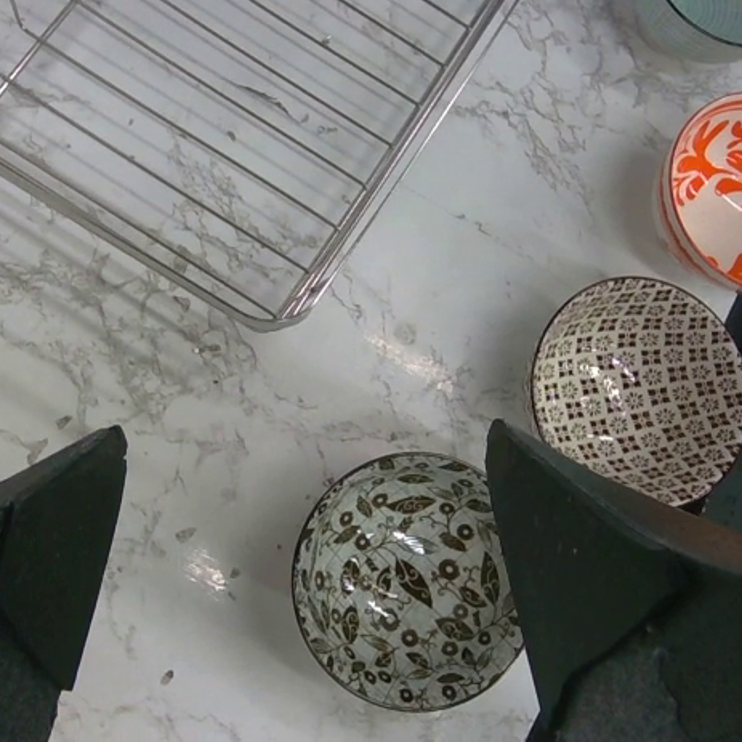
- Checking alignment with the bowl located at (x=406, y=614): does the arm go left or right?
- Hmm, right.
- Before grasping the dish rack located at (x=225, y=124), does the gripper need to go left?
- yes
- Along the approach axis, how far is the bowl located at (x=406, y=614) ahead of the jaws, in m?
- 0.026m in the pointing direction.
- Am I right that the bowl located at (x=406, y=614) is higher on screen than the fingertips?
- No.
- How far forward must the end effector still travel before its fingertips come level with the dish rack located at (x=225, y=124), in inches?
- Something like 10.4in.
